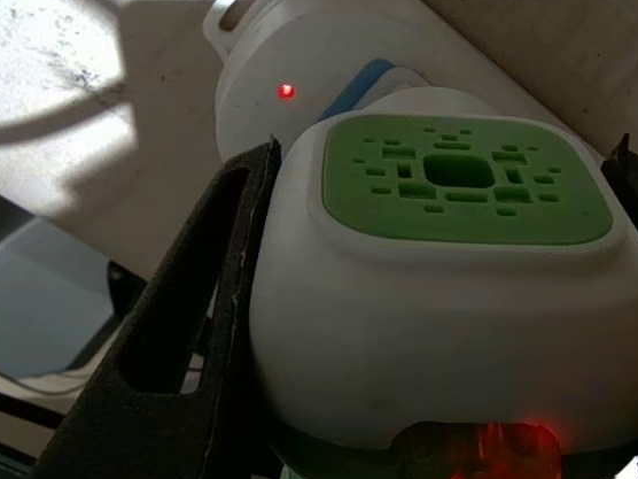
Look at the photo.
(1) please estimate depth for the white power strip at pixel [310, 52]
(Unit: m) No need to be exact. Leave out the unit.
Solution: 0.14
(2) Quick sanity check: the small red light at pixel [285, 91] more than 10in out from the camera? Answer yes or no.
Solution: no
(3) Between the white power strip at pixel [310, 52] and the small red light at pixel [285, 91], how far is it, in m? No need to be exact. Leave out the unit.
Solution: 0.01
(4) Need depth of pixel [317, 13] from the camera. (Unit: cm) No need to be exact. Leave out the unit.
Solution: 14
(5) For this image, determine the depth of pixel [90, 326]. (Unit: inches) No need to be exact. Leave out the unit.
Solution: 34
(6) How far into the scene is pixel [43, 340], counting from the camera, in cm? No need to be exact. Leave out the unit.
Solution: 89
